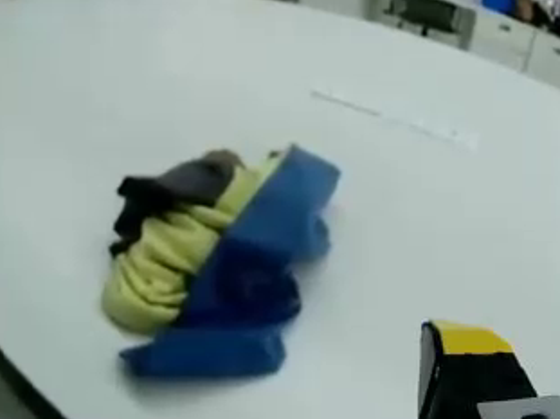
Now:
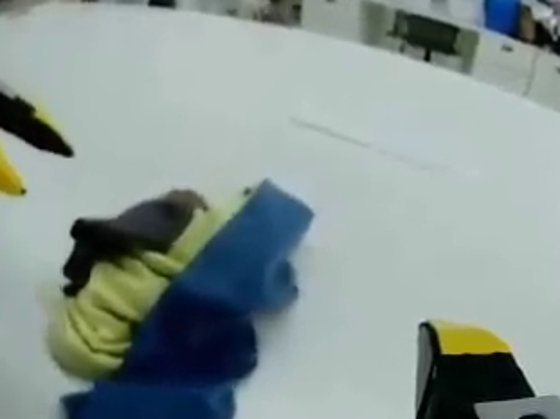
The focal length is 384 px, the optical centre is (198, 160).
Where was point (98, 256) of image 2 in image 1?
[147, 212]
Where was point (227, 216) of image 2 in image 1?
[266, 174]
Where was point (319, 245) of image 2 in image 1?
[344, 205]
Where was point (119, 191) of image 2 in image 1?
[150, 158]
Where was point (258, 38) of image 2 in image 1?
[265, 14]
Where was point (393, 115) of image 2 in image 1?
[400, 88]
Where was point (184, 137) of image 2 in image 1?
[206, 107]
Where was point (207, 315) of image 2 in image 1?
[258, 262]
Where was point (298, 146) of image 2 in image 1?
[314, 115]
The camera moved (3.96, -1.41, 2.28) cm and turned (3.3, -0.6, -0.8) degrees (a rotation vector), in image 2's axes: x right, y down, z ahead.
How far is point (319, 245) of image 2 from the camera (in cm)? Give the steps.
In image 1: (344, 205)
Lens distortion: too large to triangulate
Estimated depth ~ 37.1 cm
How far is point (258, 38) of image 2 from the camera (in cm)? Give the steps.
In image 1: (265, 14)
Lens distortion: too large to triangulate
Estimated depth ~ 104.1 cm
